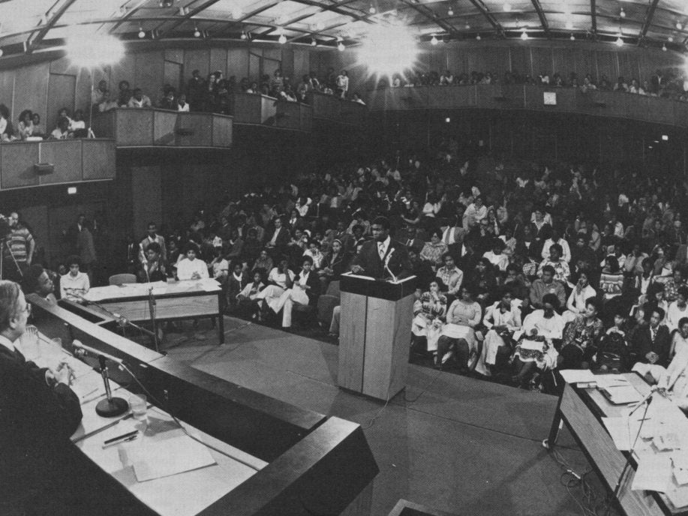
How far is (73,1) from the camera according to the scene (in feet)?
27.0

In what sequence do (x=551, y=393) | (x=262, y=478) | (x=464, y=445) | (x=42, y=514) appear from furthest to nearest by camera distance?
1. (x=551, y=393)
2. (x=464, y=445)
3. (x=42, y=514)
4. (x=262, y=478)

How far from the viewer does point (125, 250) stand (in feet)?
37.0

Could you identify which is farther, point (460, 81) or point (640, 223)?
point (460, 81)

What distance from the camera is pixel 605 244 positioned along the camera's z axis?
830 centimetres

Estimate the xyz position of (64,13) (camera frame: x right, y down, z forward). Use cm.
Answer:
(-469, -411, 894)

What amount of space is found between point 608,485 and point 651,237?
7.21m

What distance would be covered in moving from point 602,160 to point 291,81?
993 cm

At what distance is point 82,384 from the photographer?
285 cm

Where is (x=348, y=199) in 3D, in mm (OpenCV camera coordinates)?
(103, -1346, 12188)

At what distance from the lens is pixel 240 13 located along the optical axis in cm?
1175

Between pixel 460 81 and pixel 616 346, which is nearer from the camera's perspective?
pixel 616 346

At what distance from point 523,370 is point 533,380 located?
0.16 meters

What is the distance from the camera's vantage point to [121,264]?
11.0 metres

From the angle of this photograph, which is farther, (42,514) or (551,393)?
(551,393)

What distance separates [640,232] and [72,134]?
10.3 meters

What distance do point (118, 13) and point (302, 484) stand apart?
10613 mm

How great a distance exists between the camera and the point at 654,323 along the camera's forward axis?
525 cm

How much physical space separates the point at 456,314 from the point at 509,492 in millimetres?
2615

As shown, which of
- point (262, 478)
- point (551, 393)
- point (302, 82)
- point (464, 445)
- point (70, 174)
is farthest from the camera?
point (302, 82)

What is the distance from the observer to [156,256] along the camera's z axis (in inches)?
315

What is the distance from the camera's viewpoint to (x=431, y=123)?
1735 centimetres

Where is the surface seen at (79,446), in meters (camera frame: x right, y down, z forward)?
(-1.09, 0.78, 2.20)
